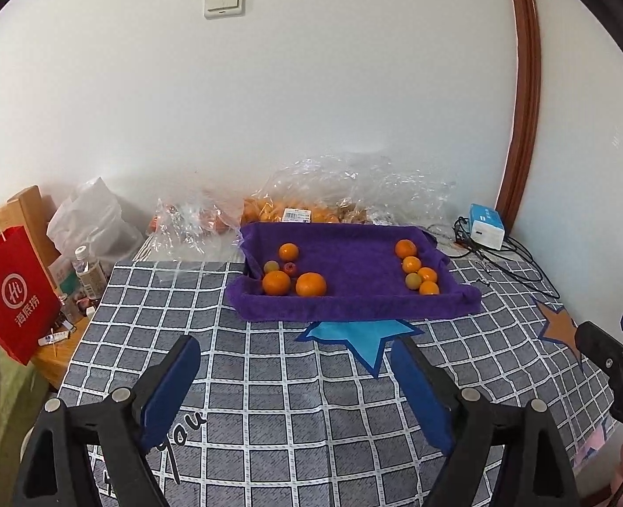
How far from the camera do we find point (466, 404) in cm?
6.5

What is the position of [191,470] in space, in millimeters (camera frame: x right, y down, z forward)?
(-109, 201, 172)

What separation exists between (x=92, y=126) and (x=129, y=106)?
131mm

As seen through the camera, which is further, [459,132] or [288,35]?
[459,132]

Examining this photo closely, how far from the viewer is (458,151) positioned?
2.009ft

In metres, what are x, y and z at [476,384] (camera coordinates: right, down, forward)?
(0.213, 0.162, 0.267)

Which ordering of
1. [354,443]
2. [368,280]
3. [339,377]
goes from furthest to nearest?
[368,280] > [339,377] > [354,443]

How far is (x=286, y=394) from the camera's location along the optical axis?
260mm

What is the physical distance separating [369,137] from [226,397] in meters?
0.588

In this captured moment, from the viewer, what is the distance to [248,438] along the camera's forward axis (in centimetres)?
21.0

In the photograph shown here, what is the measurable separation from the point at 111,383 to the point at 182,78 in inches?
23.83

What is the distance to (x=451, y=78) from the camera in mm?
508

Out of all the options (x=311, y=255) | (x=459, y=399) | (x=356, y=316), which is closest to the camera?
(x=459, y=399)

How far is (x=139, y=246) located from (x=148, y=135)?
0.910 feet

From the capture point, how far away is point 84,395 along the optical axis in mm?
199

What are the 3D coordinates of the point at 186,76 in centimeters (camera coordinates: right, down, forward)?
(-27.4, -40.5, 46.7)

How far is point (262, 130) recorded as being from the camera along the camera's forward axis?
22.00 inches

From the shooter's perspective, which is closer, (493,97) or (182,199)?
(182,199)

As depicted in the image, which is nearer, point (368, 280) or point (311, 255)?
point (368, 280)

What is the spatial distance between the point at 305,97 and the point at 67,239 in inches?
24.72

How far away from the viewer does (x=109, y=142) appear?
20.00 inches

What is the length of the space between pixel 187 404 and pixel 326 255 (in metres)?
0.330

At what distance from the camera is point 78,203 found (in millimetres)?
404
